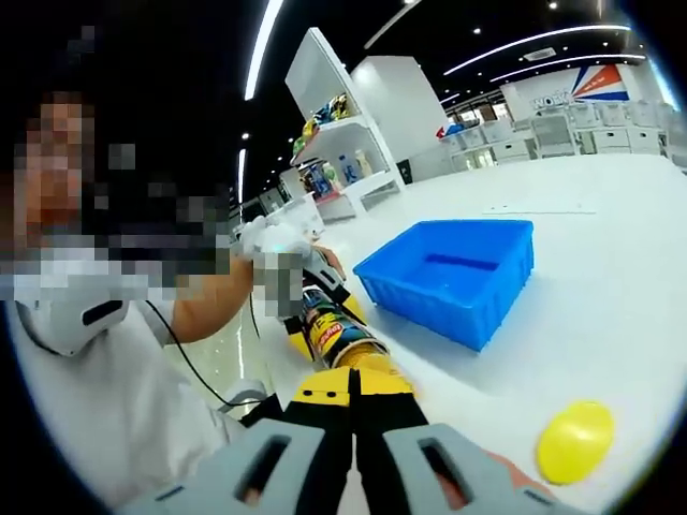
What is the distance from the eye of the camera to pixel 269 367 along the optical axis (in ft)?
1.108

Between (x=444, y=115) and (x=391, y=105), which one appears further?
(x=444, y=115)

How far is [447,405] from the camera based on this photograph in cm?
16.4

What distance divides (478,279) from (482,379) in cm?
16.5

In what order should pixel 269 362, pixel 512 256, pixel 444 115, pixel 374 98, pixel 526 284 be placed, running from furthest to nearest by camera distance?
pixel 444 115, pixel 374 98, pixel 269 362, pixel 526 284, pixel 512 256

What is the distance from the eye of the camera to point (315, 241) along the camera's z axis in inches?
43.41

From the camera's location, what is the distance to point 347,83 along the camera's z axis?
106.1cm

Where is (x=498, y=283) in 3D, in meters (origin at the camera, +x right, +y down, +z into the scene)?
(0.131, 0.023, 0.177)

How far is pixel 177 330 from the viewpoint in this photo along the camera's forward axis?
1.027ft

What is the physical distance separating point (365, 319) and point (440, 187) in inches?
32.98

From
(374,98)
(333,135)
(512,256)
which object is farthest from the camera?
(374,98)

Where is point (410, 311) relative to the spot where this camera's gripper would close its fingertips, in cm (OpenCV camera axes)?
(6.0, 1.2, 15.2)

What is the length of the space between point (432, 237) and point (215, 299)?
16.01 inches

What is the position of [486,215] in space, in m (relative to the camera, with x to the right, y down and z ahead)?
(0.316, -0.105, 0.473)

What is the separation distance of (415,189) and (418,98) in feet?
7.804

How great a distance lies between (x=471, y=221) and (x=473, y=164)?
2.543 metres

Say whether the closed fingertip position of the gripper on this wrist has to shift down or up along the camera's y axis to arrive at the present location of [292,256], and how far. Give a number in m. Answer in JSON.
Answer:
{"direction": "up", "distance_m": 0.058}

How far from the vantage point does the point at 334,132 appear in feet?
3.800

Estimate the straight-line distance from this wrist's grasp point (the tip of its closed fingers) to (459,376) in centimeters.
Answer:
12.5

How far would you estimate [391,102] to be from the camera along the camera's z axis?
2350 mm

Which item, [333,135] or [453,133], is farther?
[453,133]

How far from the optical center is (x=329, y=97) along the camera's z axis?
4.081ft

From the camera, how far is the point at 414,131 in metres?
2.486

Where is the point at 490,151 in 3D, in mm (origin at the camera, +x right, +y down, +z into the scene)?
(1495, -1189, 1988)

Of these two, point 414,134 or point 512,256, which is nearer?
point 512,256

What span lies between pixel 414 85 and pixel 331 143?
233.6 centimetres

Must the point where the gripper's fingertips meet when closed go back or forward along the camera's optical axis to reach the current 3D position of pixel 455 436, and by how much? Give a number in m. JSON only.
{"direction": "back", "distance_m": 0.082}
